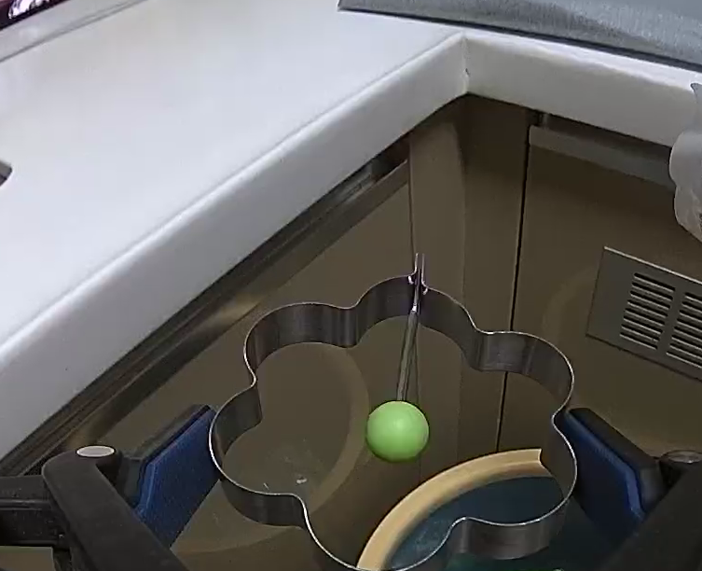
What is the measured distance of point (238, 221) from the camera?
29.6cm

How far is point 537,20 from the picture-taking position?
14.84 inches

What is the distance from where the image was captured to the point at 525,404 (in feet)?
1.955

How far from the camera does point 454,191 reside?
482 mm

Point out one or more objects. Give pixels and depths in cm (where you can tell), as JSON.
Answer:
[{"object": "flower-shaped metal ring", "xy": [265, 347]}, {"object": "green knob", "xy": [398, 433], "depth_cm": 14.4}, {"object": "grey mat", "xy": [693, 19], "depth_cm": 34.0}, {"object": "white L-shaped countertop", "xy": [193, 94], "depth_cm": 36.4}]

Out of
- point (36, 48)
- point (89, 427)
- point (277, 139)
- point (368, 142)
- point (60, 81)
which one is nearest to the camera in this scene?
point (89, 427)

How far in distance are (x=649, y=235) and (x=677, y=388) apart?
5.22 inches

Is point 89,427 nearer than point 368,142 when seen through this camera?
Yes

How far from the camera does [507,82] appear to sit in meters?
0.396

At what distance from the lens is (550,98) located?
38.4cm

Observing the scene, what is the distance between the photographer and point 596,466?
0.118 m

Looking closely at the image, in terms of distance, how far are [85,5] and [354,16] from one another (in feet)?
0.879

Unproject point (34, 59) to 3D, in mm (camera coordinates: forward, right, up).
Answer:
(450, -234, 161)

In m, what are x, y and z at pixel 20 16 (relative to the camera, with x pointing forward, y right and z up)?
(0.536, -0.299, 0.235)

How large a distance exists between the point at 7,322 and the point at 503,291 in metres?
0.384

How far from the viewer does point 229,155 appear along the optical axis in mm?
307

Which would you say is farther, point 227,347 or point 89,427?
point 227,347

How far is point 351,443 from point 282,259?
19.3cm
